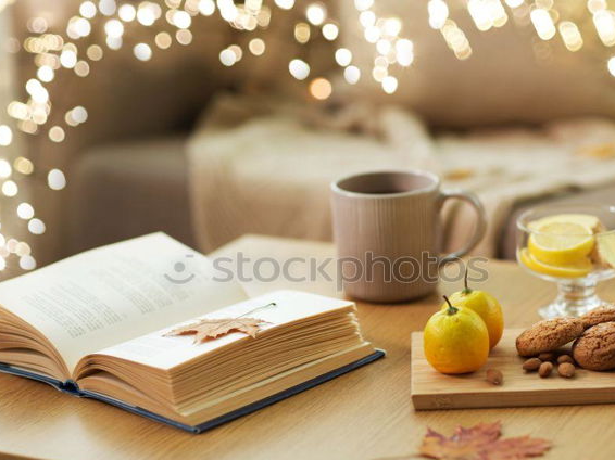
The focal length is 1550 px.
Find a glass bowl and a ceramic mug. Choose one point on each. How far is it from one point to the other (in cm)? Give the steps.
Glass bowl: at (576, 251), depth ≈ 122.6 cm
Ceramic mug: at (393, 233), depth ≈ 127.8 cm
Offset in the image plane ≈ 14.3 cm
Depth offset = 127.8 − 122.6 = 5.2 cm
Distance = √(offset in the image plane² + depth offset²) = √(14.3² + 5.2²) = 15.2 cm
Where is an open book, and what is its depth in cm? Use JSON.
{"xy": [136, 341], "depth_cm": 113.2}
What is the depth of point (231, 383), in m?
1.099
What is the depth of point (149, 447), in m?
1.052
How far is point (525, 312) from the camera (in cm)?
126.8
